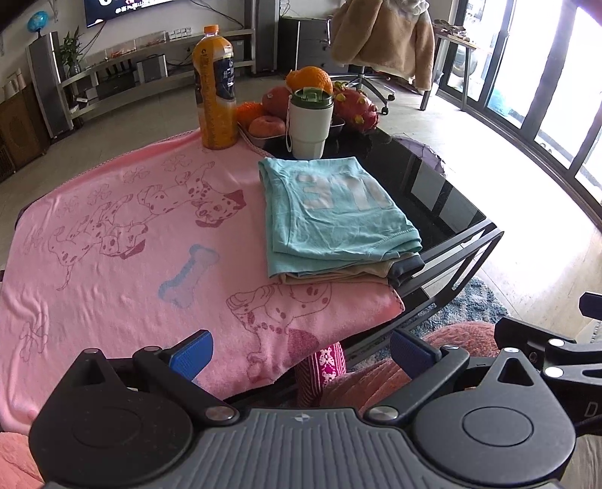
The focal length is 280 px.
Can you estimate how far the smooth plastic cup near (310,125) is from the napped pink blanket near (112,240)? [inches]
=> 16.6 inches
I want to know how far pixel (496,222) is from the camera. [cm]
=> 112.7 centimetres
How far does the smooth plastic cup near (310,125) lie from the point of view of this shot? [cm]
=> 49.7 centimetres
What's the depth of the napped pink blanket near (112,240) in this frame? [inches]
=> 16.2 inches
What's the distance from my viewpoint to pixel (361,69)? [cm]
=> 166.0 centimetres
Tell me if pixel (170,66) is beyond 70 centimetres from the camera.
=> yes
